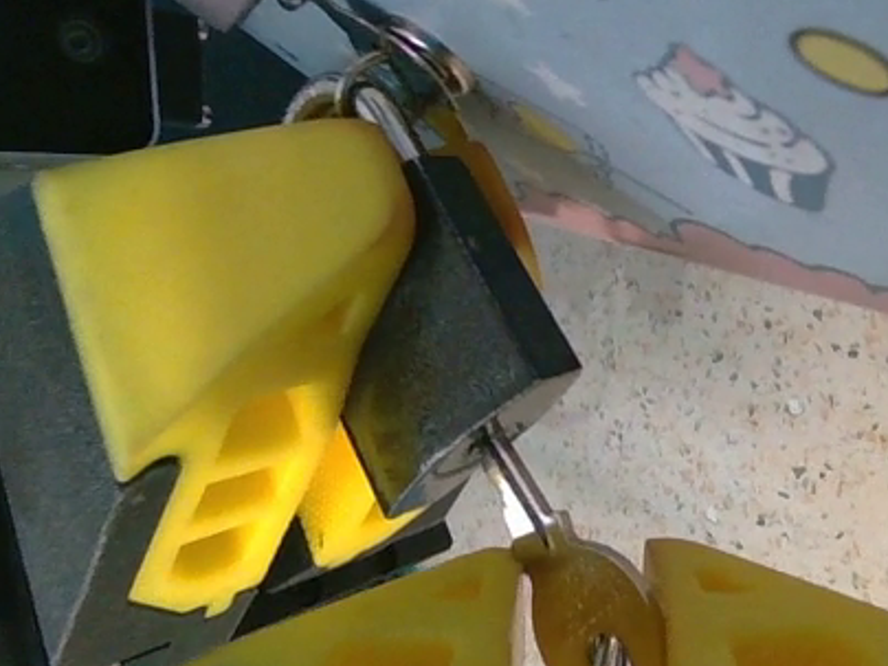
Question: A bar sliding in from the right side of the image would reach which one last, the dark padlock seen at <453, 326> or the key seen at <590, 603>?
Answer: the dark padlock

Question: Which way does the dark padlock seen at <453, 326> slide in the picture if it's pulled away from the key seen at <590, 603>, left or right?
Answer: left

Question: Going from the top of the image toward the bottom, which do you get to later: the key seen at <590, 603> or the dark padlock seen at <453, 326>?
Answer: the key

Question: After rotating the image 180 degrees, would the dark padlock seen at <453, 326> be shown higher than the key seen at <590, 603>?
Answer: no

